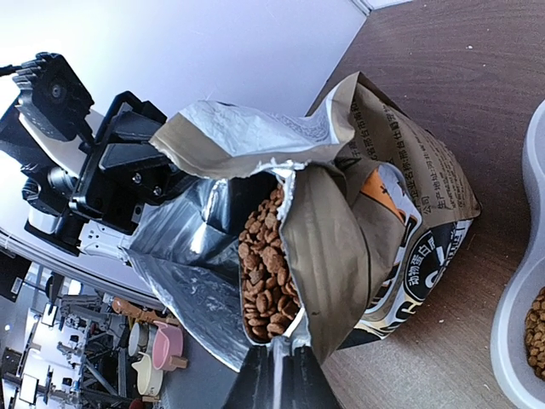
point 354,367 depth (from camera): 0.301m
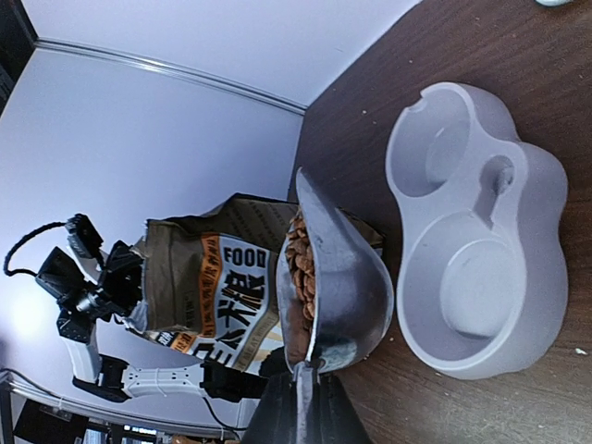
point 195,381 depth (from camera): 0.555m
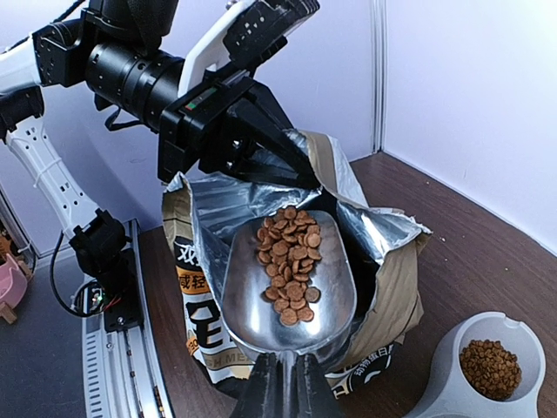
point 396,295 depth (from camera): 0.137m
